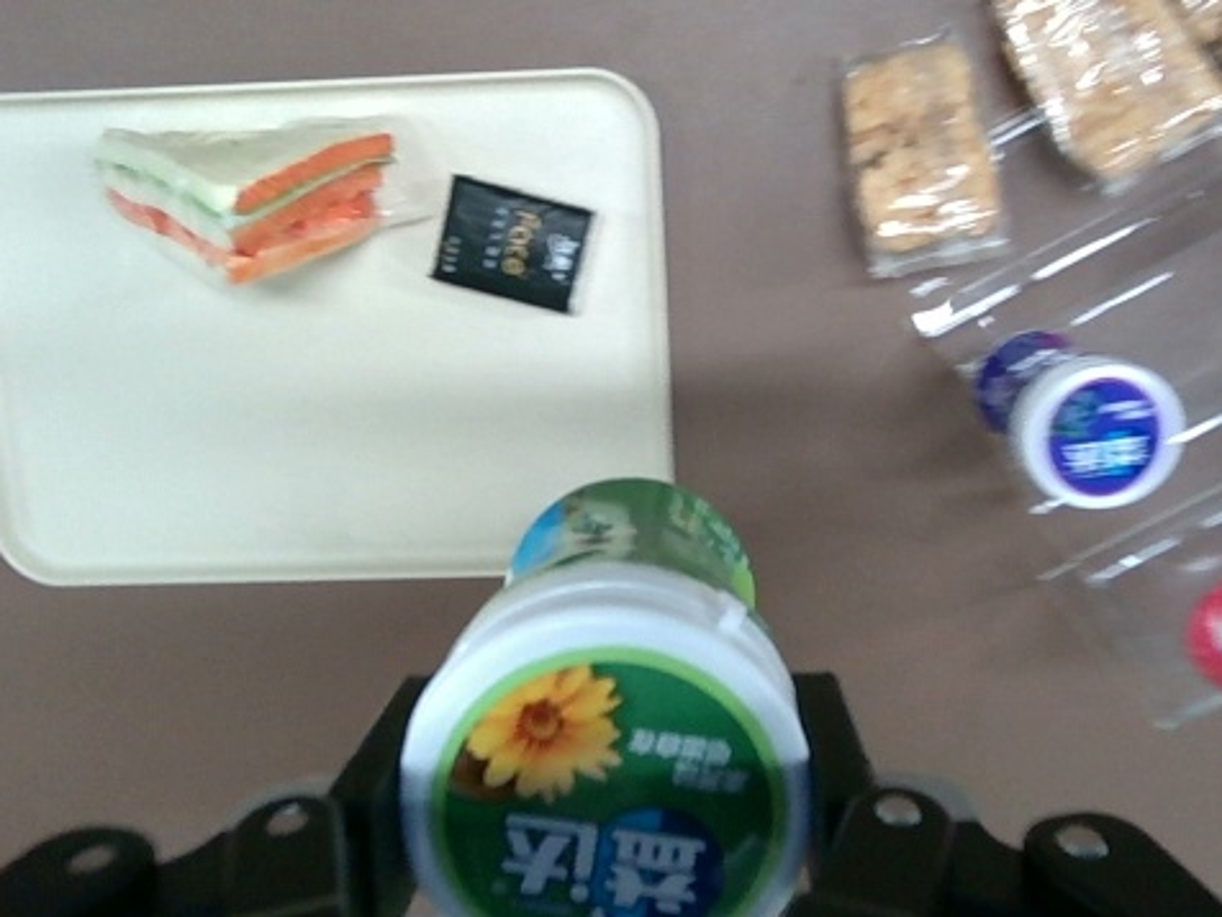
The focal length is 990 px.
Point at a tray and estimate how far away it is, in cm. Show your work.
Pixel: (345, 419)
Edges: (288, 82), (310, 580)
Size in the image = √((310 − 288)² + (580 − 82)²) = 498 px
True size ≈ 27.1 cm
Distance from the camera = focal length × true size / size in the image = 990 × 27.1 / 498 = 53.9 cm
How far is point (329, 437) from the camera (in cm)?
54.1
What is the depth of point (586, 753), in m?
0.128
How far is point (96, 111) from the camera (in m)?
0.509
